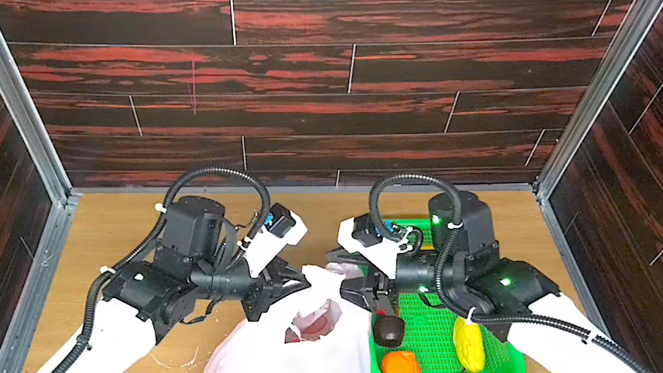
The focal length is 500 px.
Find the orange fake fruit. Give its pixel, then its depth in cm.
(402, 368), 86.7 cm
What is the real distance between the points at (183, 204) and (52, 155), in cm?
72.4
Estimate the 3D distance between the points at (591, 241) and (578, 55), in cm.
38.3
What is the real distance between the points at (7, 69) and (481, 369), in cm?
105.0
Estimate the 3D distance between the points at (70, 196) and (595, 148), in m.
1.197
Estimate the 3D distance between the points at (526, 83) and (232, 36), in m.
0.602
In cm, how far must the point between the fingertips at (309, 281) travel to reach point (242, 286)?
11.7
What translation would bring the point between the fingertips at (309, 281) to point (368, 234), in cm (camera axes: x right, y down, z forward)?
6.0, -6.5, -12.9
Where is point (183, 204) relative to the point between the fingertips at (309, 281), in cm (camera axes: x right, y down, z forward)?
-15.5, -10.1, -12.0
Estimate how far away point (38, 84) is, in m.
1.029
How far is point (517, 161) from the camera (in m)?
1.201
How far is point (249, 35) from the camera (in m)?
0.924
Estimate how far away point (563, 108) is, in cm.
107.9
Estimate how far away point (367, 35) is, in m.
0.930
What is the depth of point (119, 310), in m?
0.519
